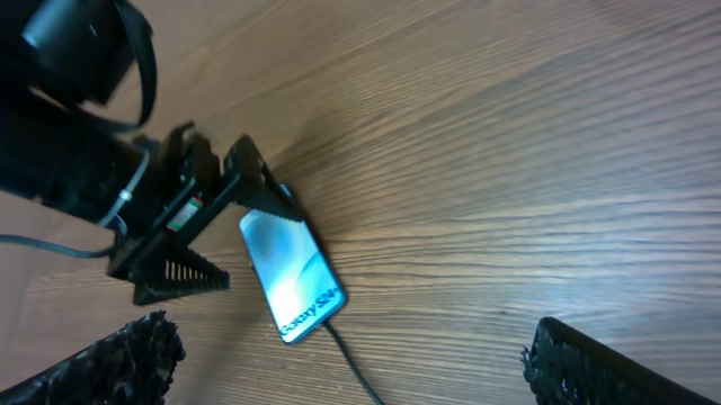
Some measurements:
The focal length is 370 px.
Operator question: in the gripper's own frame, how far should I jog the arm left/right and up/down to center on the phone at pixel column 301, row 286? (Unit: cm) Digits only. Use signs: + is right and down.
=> -5.4, 14.5
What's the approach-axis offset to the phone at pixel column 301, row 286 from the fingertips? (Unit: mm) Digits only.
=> 208
